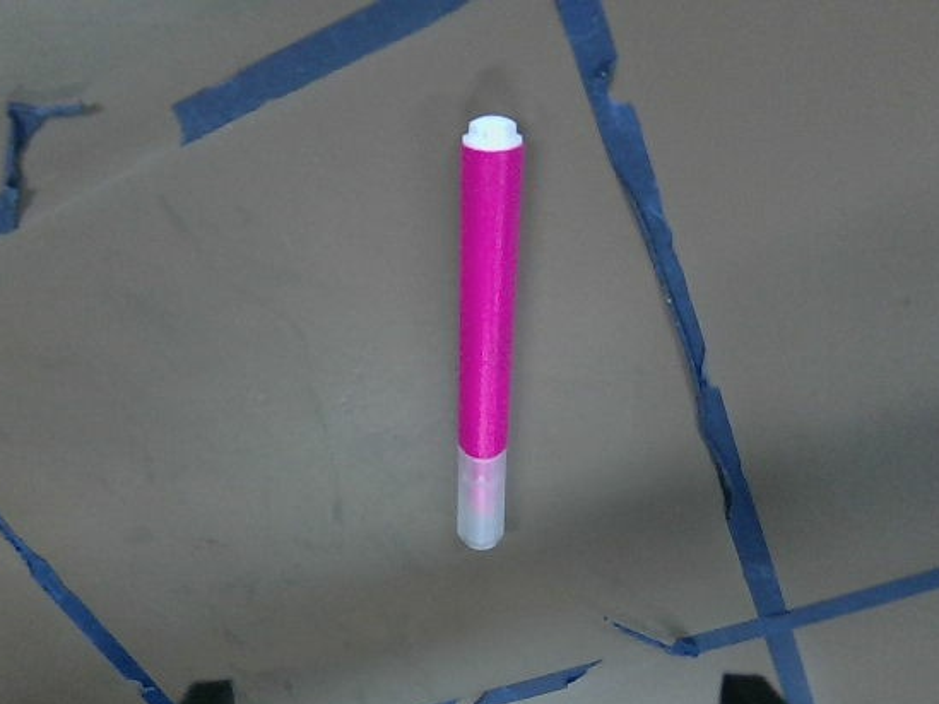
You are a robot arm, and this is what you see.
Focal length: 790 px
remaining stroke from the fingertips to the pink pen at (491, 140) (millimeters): 48
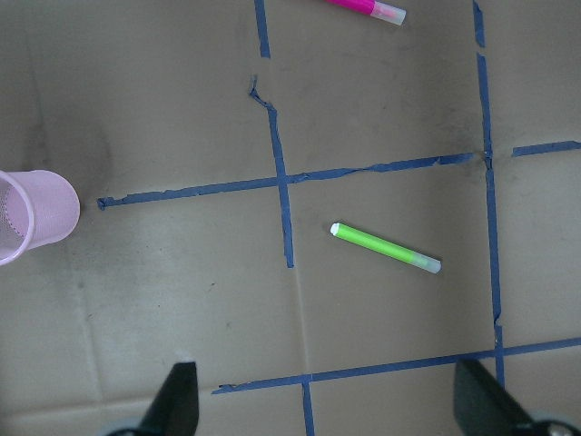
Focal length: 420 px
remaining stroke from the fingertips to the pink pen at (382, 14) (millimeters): 313
